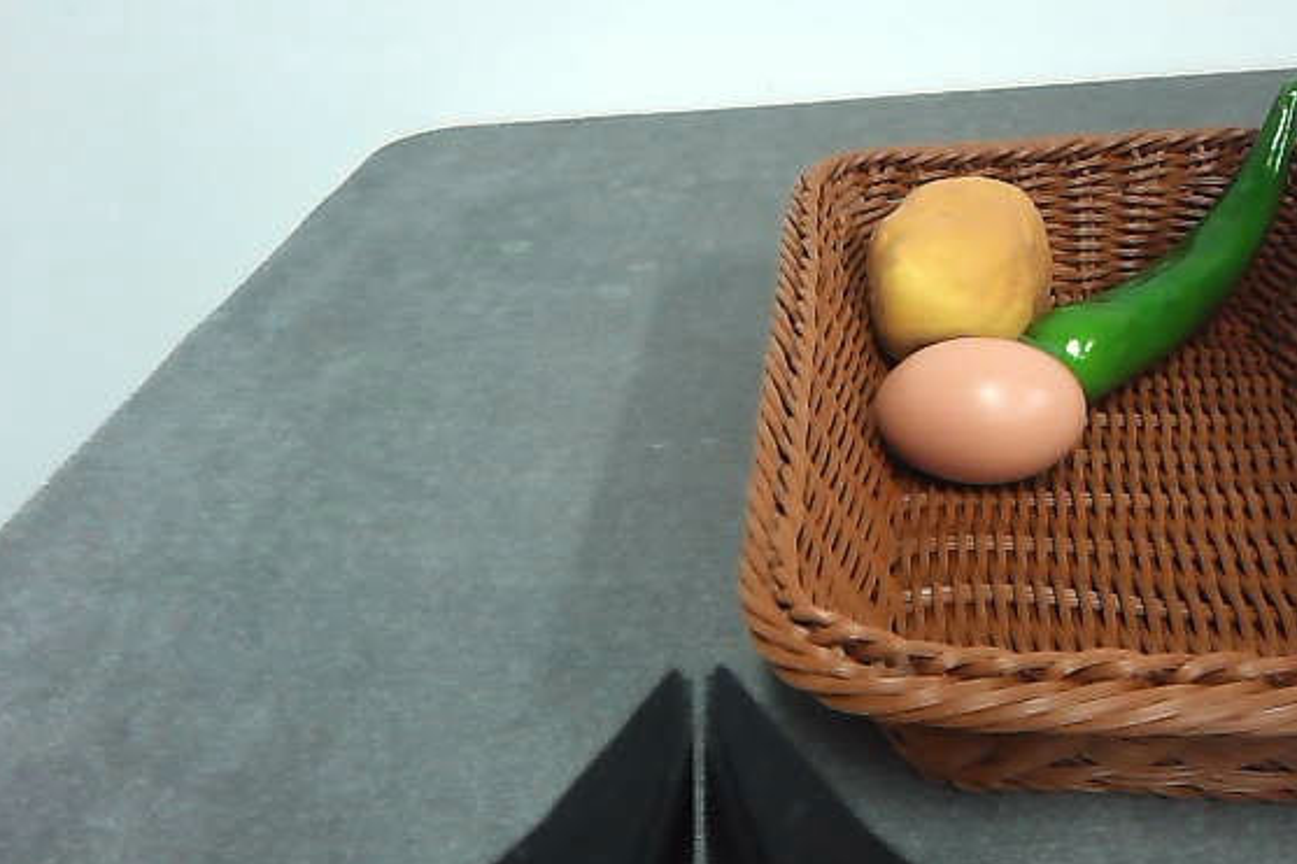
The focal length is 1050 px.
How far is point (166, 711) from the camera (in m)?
0.289
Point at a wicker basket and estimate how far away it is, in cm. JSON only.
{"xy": [823, 562], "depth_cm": 24.8}
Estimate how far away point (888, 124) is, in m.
0.659
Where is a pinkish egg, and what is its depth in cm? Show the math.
Location: (983, 411)
Edges: (874, 411), (1086, 411)
Apparent size = 1086 - 874 = 212 px
Real size ≈ 6.0 cm
Distance = focal length * real size / apparent size = 1050 * 6.0 / 212 = 29.7 cm
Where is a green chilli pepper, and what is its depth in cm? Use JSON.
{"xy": [1172, 282], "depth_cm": 35.3}
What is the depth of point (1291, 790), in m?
0.226
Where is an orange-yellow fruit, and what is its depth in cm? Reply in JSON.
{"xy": [960, 266], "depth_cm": 33.8}
